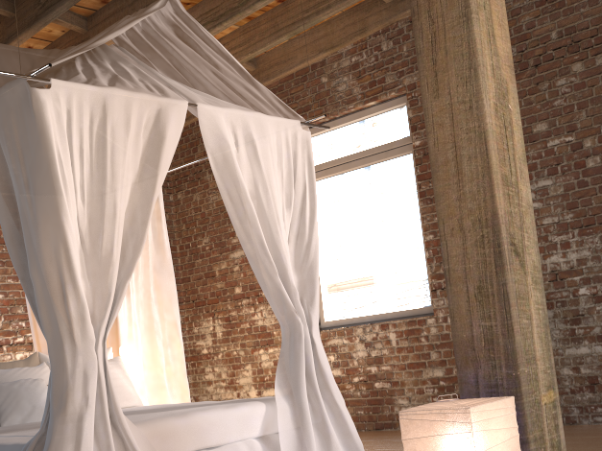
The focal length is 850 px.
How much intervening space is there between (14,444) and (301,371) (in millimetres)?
1534

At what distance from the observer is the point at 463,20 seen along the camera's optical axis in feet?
11.0

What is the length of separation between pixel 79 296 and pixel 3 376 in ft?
7.08

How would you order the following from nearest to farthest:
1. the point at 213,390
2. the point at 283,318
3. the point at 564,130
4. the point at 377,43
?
1. the point at 283,318
2. the point at 564,130
3. the point at 377,43
4. the point at 213,390

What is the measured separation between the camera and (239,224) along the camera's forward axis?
15.2 ft

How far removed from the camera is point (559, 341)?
580 centimetres

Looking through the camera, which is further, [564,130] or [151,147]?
[564,130]

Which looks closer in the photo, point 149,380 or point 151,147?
point 151,147

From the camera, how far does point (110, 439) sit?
372 centimetres

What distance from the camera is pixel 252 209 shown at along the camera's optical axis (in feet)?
15.1

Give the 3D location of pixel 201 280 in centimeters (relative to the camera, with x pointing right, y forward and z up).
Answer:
(-99, 847, -55)

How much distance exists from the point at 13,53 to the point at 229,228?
363 centimetres

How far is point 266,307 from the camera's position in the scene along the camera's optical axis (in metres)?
7.82

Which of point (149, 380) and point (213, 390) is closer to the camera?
point (149, 380)

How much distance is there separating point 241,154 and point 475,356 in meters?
1.98

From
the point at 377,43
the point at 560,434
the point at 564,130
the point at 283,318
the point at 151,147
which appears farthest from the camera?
the point at 377,43

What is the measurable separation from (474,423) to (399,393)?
394 centimetres

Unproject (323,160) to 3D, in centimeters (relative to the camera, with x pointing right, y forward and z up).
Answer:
(20, 751, 57)

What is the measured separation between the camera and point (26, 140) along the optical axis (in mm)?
3872

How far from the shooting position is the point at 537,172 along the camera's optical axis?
5.97 m

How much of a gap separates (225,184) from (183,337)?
4.28 meters

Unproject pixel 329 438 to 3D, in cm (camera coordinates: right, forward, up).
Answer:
(17, 465, -118)

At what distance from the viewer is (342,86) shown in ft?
23.8
